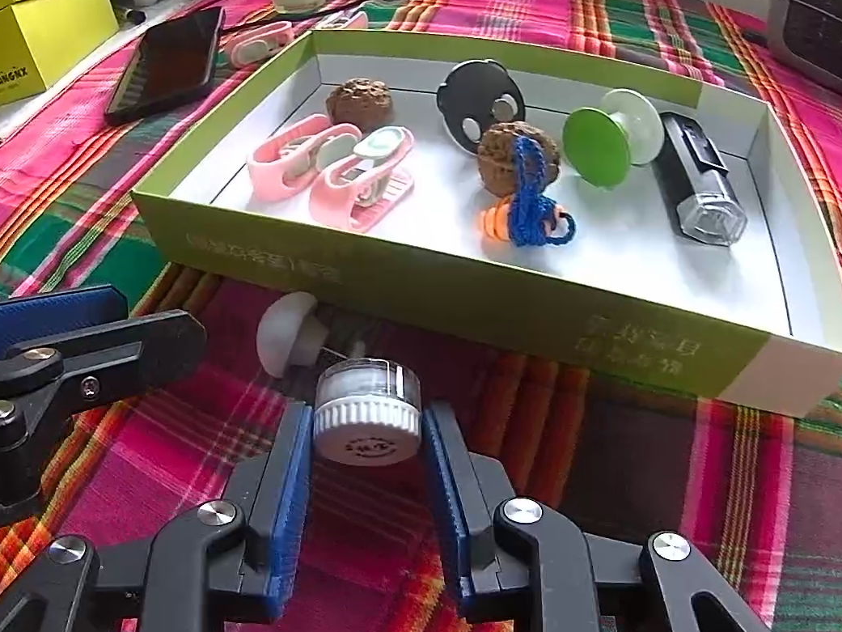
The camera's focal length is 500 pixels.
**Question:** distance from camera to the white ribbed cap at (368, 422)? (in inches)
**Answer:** About 4.3 in.

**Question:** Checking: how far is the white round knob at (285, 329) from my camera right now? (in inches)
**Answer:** About 5.3 in.

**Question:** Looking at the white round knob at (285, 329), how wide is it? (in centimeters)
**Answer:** About 2.0 cm.

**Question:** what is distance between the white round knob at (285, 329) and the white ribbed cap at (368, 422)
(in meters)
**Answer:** About 0.038 m.

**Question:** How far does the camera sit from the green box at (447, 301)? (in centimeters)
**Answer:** About 13.7 cm.

